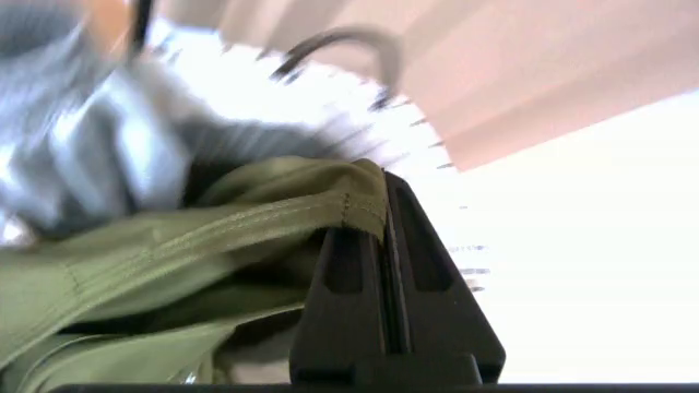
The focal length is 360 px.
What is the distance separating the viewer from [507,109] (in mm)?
779

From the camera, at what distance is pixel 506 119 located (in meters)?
0.79

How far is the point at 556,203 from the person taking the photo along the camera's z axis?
2.244 ft

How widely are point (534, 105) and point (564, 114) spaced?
0.213ft

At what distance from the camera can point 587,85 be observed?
2.175 feet

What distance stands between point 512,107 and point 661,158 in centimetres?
28.1

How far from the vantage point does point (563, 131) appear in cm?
69.6

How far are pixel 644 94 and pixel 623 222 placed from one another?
0.713 feet

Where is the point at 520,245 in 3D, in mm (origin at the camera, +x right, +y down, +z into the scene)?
(356, 102, 722)

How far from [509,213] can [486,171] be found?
10.8 cm

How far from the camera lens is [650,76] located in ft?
1.93

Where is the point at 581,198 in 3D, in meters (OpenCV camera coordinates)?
(0.435, 0.006, 0.652)

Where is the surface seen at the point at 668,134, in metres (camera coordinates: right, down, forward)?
(0.522, -0.096, 0.569)

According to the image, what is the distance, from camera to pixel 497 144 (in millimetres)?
799

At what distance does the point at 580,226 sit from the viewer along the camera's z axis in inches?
25.43

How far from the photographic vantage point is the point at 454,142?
0.88 meters

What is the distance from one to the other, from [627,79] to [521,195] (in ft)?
0.88
